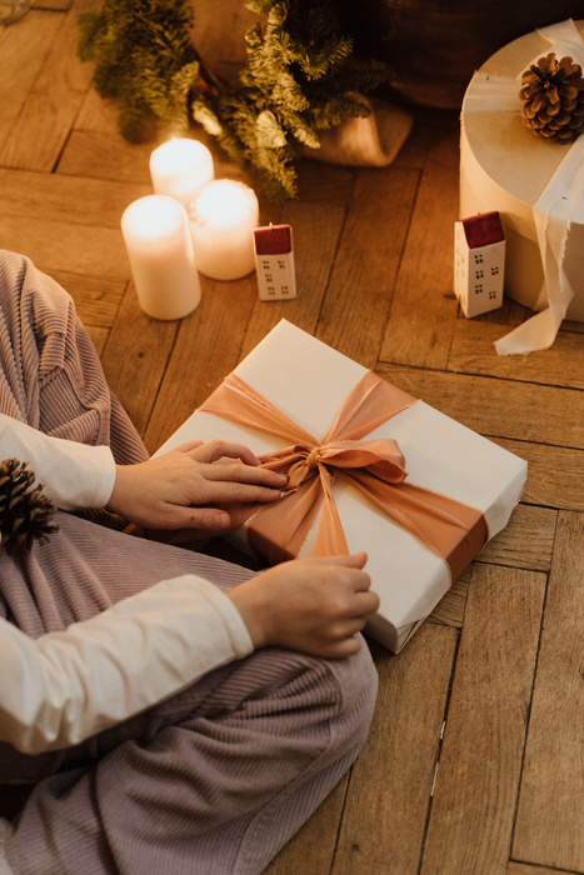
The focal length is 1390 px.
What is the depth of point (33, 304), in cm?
129.1
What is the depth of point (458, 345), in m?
1.453
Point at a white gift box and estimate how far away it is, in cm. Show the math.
Position in the image: (422, 448)
Edges: (251, 353), (449, 573)
Apparent size = sqrt((449 - 251)^2 + (573 - 353)^2) = 296 px
Physical size ≈ 27.0 cm
Depth = focal length * physical size / apparent size = 1390 * 27.0 / 296 = 126.8 cm
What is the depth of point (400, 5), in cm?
142.1
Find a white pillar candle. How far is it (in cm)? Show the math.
Position in the image: (161, 256)
Edges: (148, 195), (174, 318)
Apparent size = sqrt((174 - 148)^2 + (318 - 195)^2) = 126 px
Physical size ≈ 12.8 cm
Depth = focal length * physical size / apparent size = 1390 * 12.8 / 126 = 141.2 cm
